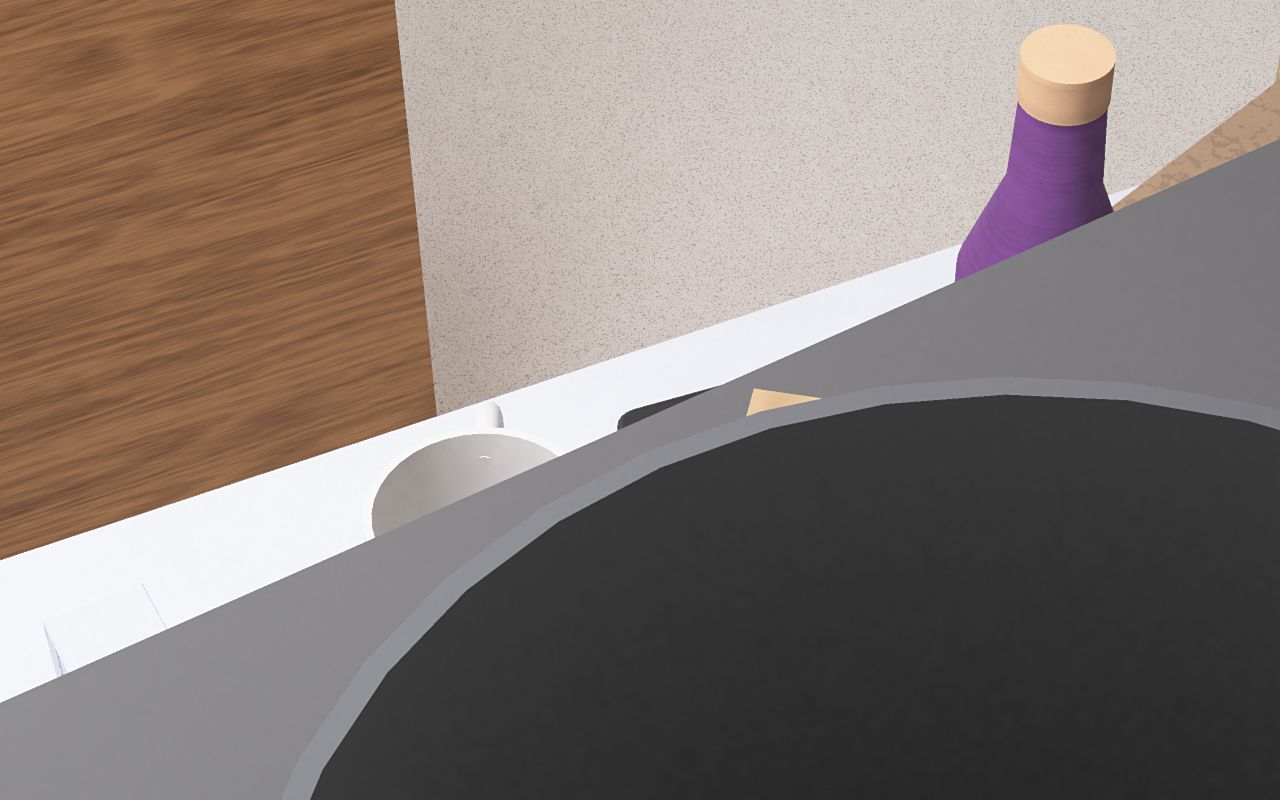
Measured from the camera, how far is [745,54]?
257.8 centimetres

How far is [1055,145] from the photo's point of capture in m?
0.920

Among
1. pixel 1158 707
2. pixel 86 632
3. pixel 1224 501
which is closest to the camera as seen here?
pixel 1224 501

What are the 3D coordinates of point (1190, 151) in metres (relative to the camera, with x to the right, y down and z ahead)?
(0.207, -0.094, 1.086)

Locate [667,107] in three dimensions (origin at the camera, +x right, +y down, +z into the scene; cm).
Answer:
(2.4, -25.6, 252.8)

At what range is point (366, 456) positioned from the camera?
1114 millimetres

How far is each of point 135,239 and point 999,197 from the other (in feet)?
2.864

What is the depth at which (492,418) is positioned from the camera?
3.367ft

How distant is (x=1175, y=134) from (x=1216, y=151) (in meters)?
1.431

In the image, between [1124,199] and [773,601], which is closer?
[773,601]

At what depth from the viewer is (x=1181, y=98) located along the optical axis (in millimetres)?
2523

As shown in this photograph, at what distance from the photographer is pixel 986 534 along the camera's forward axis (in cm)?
35.9

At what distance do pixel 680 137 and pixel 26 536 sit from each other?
0.844 meters

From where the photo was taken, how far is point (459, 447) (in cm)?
101.1

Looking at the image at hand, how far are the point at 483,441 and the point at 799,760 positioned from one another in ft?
2.073

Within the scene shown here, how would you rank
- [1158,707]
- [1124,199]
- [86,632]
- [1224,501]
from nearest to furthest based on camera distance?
[1224,501]
[1158,707]
[86,632]
[1124,199]

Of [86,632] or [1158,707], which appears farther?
[86,632]

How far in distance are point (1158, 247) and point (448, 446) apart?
21.06 inches

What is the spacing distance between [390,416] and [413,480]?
90.4 centimetres

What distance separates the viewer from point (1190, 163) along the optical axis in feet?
3.548

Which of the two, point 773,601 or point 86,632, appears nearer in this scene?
point 773,601

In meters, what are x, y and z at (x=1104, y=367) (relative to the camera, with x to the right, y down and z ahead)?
(0.077, -0.005, 0.479)

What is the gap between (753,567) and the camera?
13.96 inches
